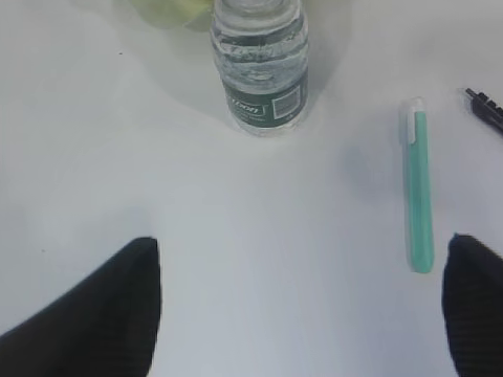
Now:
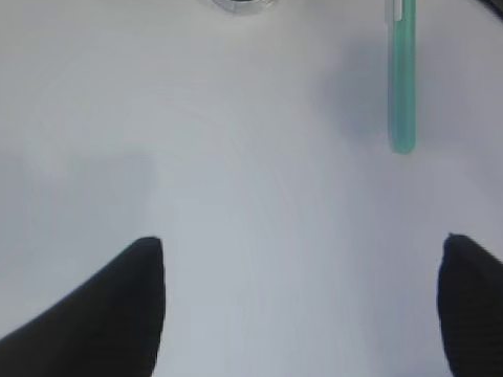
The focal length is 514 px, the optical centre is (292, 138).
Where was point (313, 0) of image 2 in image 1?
[332, 124]
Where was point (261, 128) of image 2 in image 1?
[283, 245]
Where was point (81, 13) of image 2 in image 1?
[120, 137]
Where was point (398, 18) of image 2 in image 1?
[411, 141]
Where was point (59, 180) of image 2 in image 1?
hidden
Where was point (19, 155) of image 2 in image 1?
[53, 272]
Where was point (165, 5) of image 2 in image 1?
[196, 129]
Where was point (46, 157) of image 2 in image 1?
[78, 274]
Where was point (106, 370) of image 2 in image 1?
on the gripper
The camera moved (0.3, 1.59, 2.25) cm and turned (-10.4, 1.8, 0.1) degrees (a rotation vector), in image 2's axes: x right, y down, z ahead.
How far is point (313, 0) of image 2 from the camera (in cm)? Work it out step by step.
Same point in image 1: (332, 124)
Lens distortion: small
Corrected for the turn = (332, 124) rotated by (10.4, -1.8, -0.1) degrees = (316, 29)
Disparity in y = 29 - 0 = 29 px
Pixels from centre = 29 - 138 = -109 px
Depth = (focal length × move down - pixels from centre × move ahead) / disparity = (514 × 1.59 - (-109) × 2.25) / 29 = (817.26 - (-245.25)) / 29 = 1062.51 / 29 = 36.6 cm
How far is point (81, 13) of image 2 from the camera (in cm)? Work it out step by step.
Same point in image 1: (120, 137)
Lens distortion: small
Corrected for the turn = (120, 137) rotated by (10.4, -1.8, -0.1) degrees = (99, 42)
Disparity in y = 42 - 13 = 29 px
Pixels from centre = 42 - 138 = -96 px
Depth = (focal length × move down - pixels from centre × move ahead) / disparity = (514 × 1.59 - (-96) × 2.25) / 29 = (817.26 - (-216)) / 29 = 1033.26 / 29 = 35.6 cm
